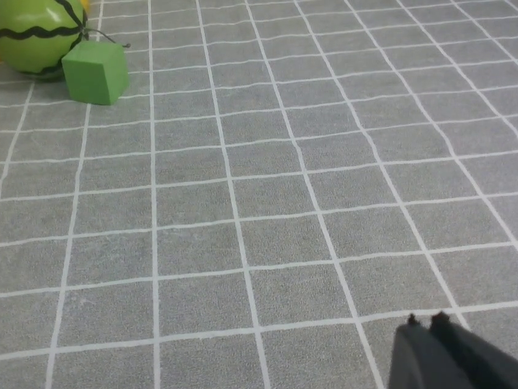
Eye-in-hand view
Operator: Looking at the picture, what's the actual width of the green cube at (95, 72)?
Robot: 4.8cm
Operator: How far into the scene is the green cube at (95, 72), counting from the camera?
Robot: 40.7cm
